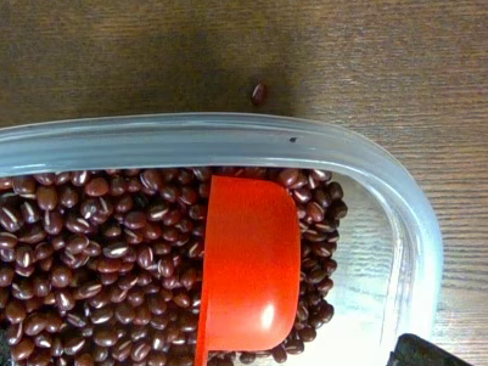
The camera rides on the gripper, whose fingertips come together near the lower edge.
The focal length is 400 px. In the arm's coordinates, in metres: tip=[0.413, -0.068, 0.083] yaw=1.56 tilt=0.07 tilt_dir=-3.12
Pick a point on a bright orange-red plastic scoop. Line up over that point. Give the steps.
Bright orange-red plastic scoop: pixel (252, 229)
Going straight down, the gripper lands at: (204, 308)
Gap right in the picture ≈ 0.014 m
Gap up in the picture ≈ 0.020 m
Picture right, in the arm's axes = (cos(yaw), sin(yaw)) = (cos(1.56), sin(1.56)) = (0.011, 1.000)
Picture up, in the arm's axes = (-sin(yaw), cos(yaw)) = (-1.000, 0.011)
Move = gap right × picture right + gap up × picture up = 0.014 × (0.011, 1.000) + 0.020 × (-1.000, 0.011) = (-0.020, 0.014) m
Goal = tip + move = (0.413, -0.068) + (-0.020, 0.014) = (0.393, -0.054) m
Length of the move = √((-0.020)² + 0.014²) = 0.024 m
Lined up already (within 0.02 m)? 0.024 ≥ 0.02, so no
